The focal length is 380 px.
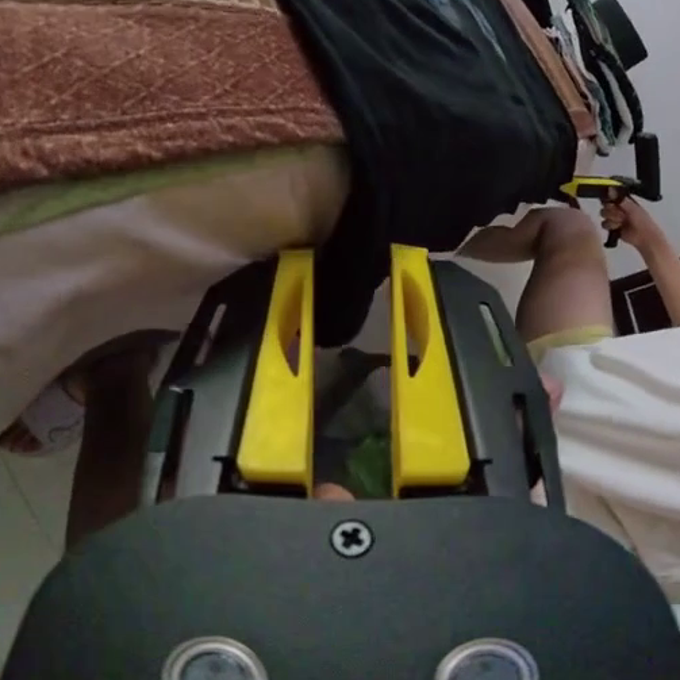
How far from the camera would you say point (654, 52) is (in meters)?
2.052

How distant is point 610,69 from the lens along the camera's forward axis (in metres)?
0.894

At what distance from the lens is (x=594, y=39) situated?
33.34 inches

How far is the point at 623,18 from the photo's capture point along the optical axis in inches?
69.59

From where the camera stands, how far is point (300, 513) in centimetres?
5.8

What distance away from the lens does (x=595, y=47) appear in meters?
0.851
